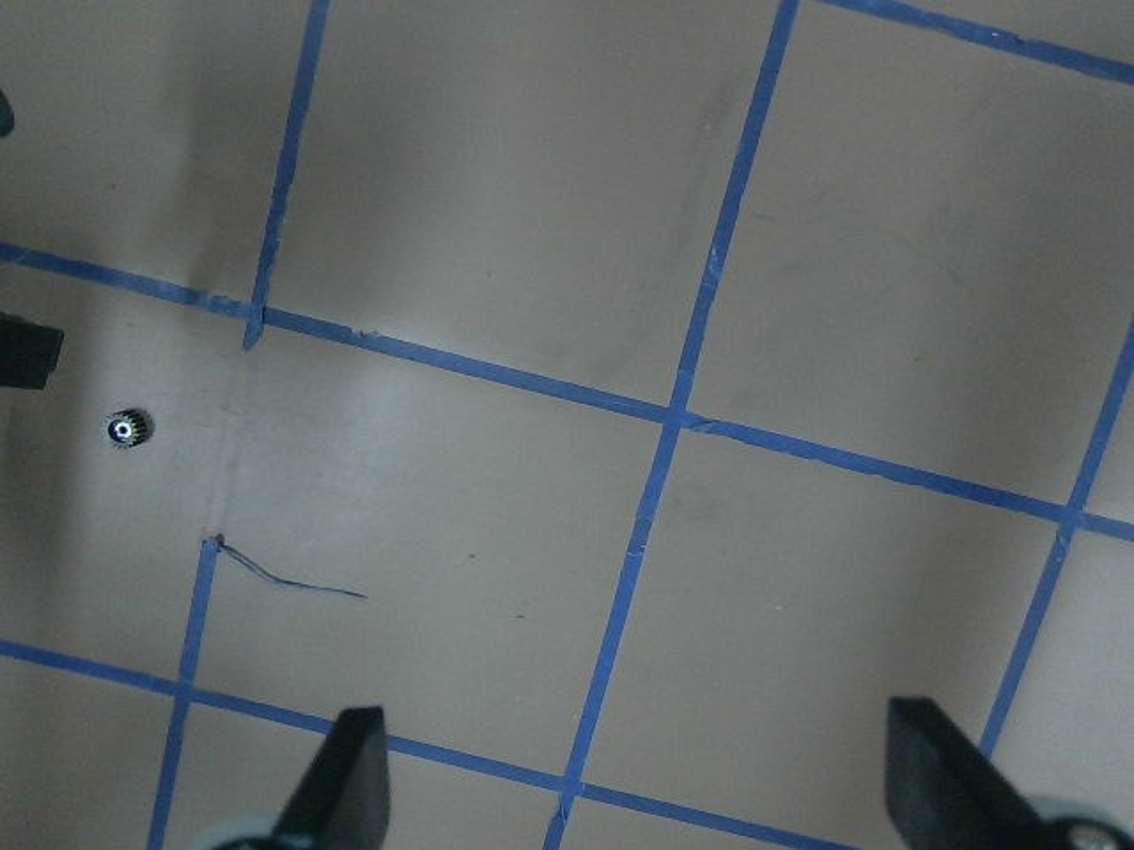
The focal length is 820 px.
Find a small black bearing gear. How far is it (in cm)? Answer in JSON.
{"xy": [128, 425], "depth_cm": 47.3}
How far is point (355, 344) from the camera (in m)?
0.47
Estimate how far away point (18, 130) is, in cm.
45.6
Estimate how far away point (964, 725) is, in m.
0.50
